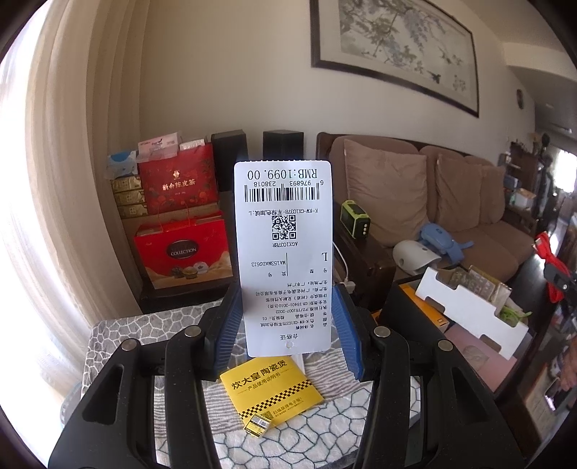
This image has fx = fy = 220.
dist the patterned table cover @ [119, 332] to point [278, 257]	47.3 centimeters.
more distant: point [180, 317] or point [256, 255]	Point [180, 317].
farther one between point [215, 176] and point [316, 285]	Point [215, 176].
